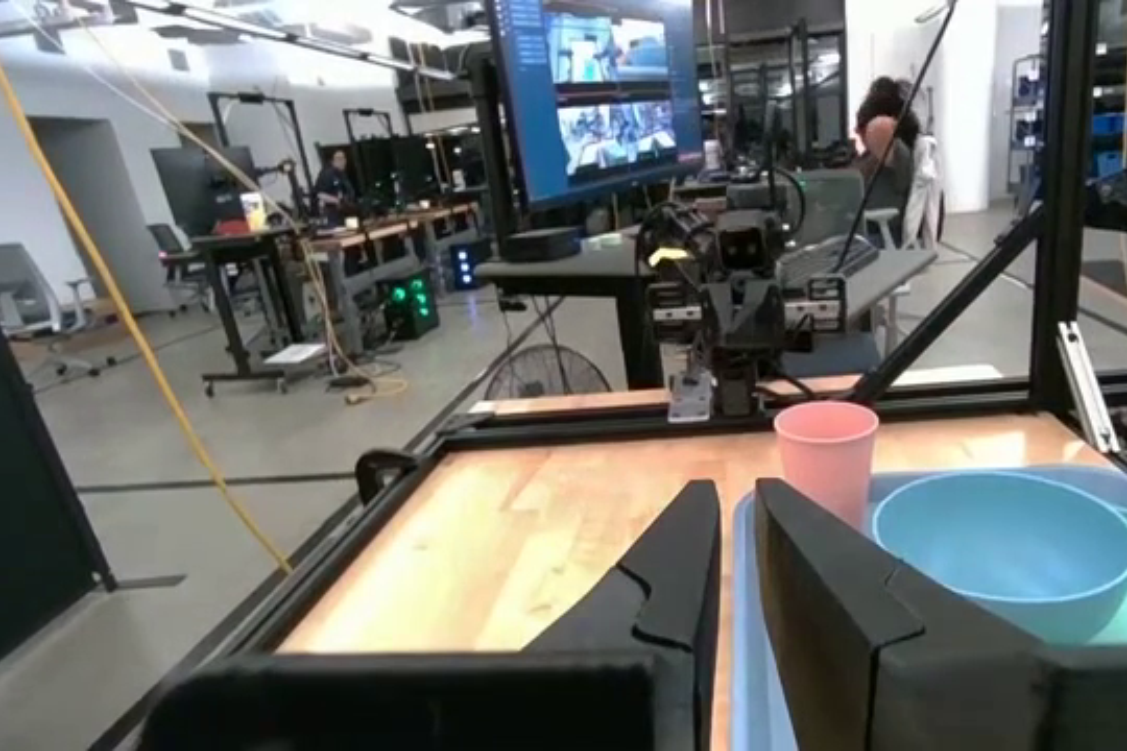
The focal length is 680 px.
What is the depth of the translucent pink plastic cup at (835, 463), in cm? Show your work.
Physical span ≈ 7.3 cm
Opposite edges: (781, 456), (872, 468)
Span in the image = √((872 − 781)² + (468 − 456)²) = 92 px
Depth = focal length × physical span ÷ span in the image = 680 × 7.3 ÷ 92 = 54.0 cm
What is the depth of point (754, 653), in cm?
45.1
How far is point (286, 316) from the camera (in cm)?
457.0
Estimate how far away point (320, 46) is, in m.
5.197
